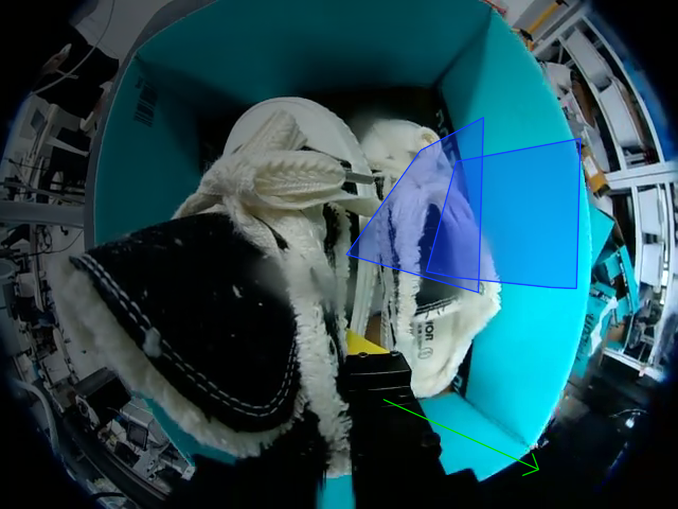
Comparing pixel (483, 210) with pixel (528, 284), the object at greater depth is pixel (483, 210).
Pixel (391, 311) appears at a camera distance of 151 millimetres.
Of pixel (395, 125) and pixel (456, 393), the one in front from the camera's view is pixel (395, 125).
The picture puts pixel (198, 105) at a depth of 159 millimetres.
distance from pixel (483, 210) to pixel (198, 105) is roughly 296 millimetres
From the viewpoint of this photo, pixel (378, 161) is 162 millimetres away.
